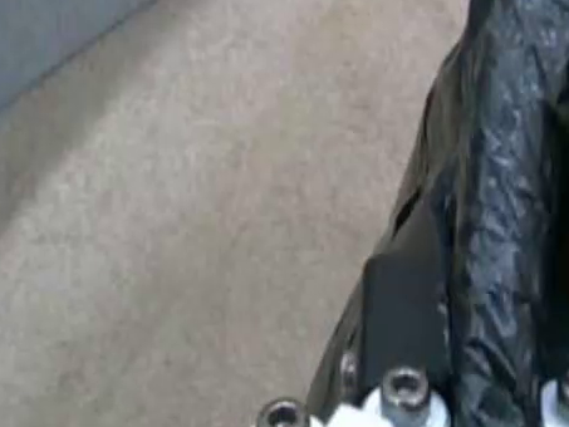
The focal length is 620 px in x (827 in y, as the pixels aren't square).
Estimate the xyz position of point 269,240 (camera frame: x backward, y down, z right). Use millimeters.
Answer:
(-511, 17, -9)

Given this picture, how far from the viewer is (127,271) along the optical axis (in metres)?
0.500

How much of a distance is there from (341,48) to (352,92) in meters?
0.043

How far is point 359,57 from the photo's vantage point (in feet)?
1.956

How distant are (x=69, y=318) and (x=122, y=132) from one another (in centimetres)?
13.3

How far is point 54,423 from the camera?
1.478 ft

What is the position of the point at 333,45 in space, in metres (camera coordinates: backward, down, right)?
(-0.602, -0.122, 0.050)

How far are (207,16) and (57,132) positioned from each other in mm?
159

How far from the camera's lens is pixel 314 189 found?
1.742 ft

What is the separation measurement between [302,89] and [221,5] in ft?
0.359

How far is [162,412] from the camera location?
45.1cm

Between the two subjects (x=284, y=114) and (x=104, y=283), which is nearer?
(x=104, y=283)

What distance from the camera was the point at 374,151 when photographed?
0.547 meters

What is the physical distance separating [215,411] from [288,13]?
0.310 meters

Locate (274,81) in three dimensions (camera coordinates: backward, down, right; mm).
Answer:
(-583, -92, -6)

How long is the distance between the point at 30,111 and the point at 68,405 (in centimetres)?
20.7

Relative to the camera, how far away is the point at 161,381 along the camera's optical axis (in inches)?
18.16

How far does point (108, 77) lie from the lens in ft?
1.910

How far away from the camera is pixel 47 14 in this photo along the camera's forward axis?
0.545 meters
